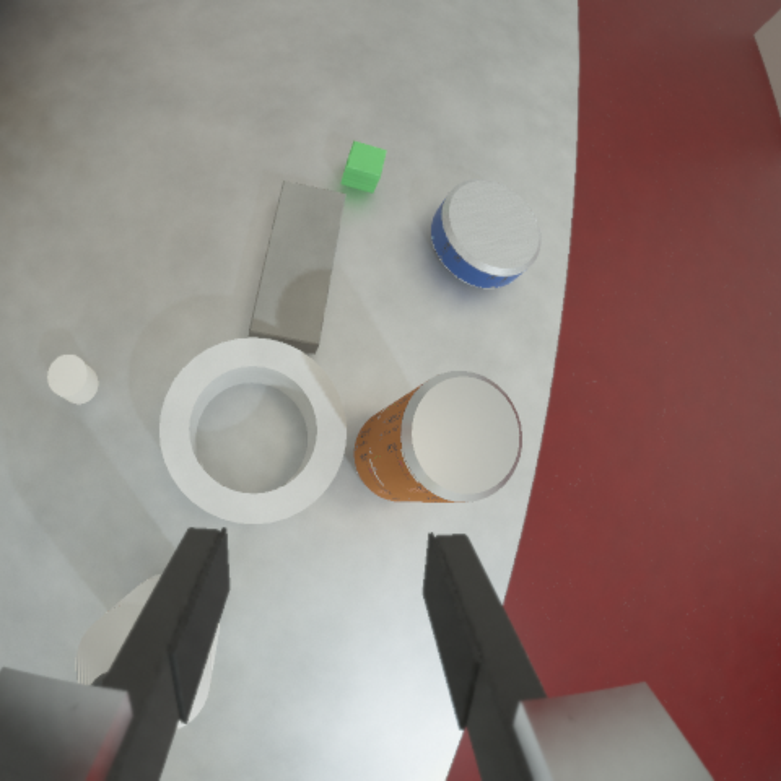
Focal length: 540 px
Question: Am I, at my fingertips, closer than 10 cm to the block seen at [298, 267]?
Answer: No.

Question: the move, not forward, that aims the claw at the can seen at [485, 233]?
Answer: 11.5 cm to the right and 9.8 cm up, then it's aligned.

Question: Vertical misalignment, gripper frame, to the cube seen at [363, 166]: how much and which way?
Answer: Should be 14.8 cm up.

